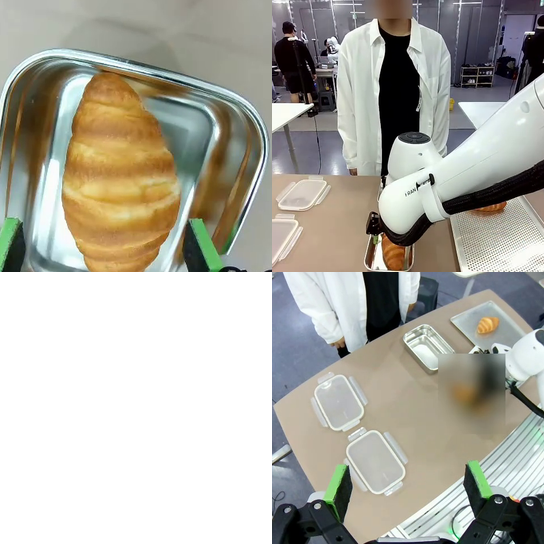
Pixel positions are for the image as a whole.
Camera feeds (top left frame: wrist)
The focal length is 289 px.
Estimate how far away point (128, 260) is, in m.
0.16
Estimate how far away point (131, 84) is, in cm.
16.4
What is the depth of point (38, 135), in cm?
17.5
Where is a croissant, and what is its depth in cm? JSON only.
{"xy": [120, 180], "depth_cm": 14.2}
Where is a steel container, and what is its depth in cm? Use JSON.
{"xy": [7, 132], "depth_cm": 13.8}
